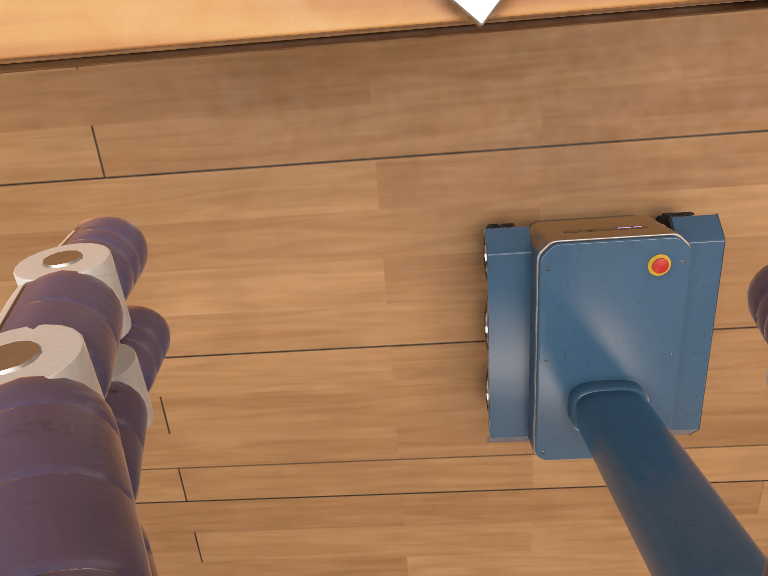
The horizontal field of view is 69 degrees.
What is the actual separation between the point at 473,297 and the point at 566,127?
486 millimetres

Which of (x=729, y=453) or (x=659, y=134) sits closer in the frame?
(x=659, y=134)

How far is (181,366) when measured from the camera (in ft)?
5.335

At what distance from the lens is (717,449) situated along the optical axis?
1667mm

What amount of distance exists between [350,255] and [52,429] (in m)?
1.429

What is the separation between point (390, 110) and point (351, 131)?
107 mm

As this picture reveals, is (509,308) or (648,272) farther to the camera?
(509,308)

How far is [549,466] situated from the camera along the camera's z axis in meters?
1.709

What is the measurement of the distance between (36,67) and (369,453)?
149.1 centimetres

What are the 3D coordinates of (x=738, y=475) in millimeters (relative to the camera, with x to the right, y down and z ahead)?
(1072, 567, 1698)

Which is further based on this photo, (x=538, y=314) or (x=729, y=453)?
(x=729, y=453)

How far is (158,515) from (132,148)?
3.862ft

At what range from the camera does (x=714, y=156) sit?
1.363 m

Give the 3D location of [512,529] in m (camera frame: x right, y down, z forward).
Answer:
(0.413, 0.776, 1.803)

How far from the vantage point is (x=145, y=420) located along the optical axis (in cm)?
11.0

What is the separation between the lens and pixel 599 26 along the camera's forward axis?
49.93 inches

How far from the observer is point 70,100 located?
1366mm

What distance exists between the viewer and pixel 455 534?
1.818 meters

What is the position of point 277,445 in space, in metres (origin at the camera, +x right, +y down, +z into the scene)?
(-0.325, 0.481, 1.715)

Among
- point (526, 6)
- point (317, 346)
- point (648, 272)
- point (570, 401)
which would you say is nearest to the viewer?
point (526, 6)

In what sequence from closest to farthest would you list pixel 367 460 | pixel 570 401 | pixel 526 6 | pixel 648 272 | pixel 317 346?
pixel 526 6 → pixel 648 272 → pixel 570 401 → pixel 317 346 → pixel 367 460

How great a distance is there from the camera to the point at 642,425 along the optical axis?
113.0cm

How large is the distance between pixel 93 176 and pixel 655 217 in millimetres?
1433
